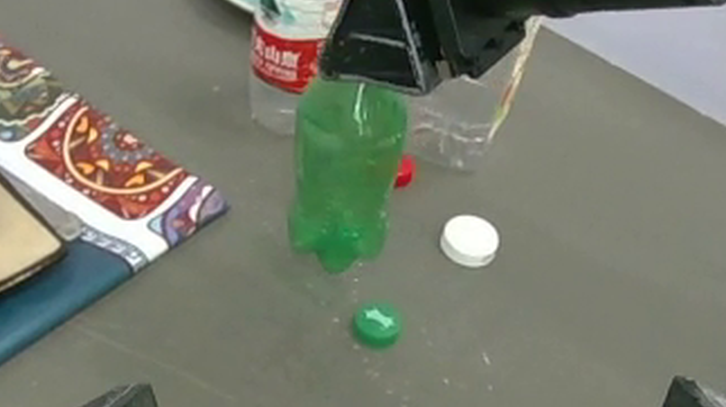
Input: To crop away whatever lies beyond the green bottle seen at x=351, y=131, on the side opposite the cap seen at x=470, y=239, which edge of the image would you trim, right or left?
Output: Left
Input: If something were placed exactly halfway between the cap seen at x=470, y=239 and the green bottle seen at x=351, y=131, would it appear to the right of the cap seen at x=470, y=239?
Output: No
